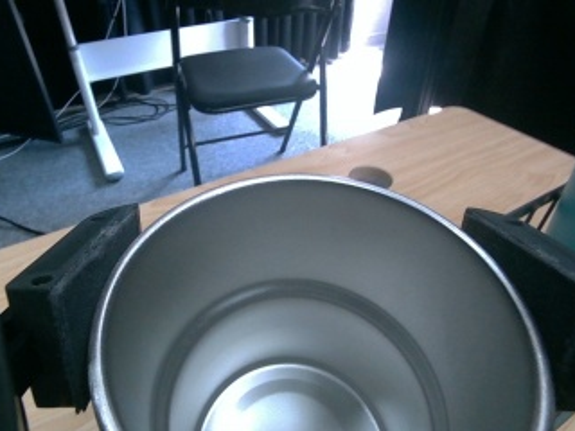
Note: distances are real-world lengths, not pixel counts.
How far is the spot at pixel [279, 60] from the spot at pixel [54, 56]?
1.1 m

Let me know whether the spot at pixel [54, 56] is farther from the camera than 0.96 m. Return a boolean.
True

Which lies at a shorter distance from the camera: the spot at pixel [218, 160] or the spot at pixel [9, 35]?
The spot at pixel [9, 35]

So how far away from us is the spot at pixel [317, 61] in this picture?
1.2 m

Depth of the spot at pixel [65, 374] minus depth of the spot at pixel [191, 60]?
-1.2 m

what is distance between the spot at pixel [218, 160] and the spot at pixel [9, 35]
0.8 m

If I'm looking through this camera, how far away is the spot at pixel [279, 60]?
1.2 m

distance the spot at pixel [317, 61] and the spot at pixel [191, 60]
0.4 m

